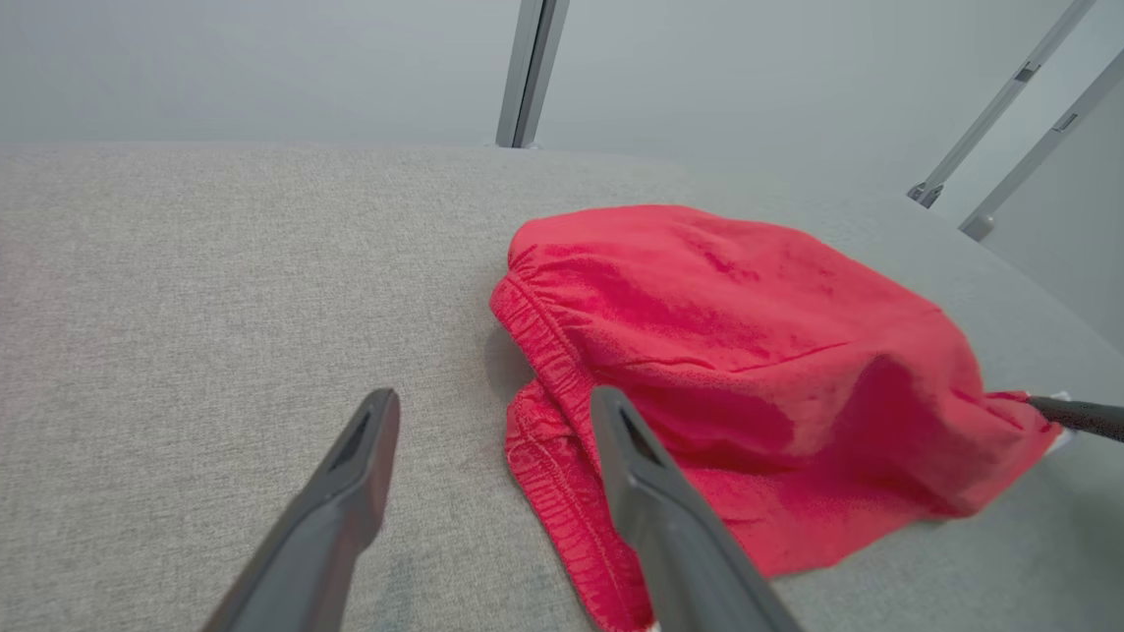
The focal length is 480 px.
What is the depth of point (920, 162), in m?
0.991
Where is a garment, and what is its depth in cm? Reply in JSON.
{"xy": [743, 327], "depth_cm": 17.6}
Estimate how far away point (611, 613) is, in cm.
16.4
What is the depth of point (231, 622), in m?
0.061
